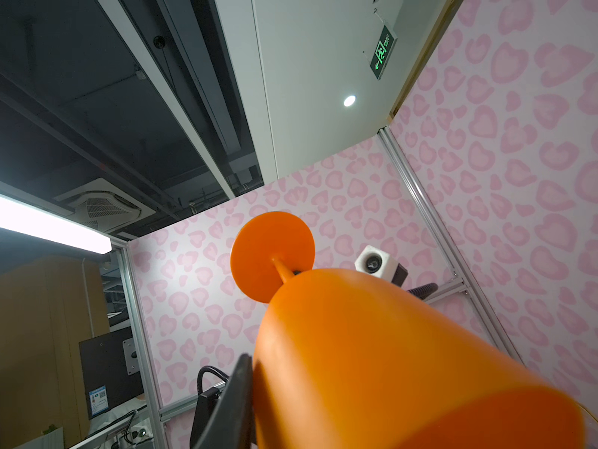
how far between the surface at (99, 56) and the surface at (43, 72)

44.3 centimeters

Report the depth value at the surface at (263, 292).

20.4 centimeters

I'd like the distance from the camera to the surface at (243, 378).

7.7 centimeters

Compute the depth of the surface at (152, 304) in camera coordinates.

80.5 centimeters

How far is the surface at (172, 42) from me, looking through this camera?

211.6 centimeters

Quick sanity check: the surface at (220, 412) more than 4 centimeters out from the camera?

yes

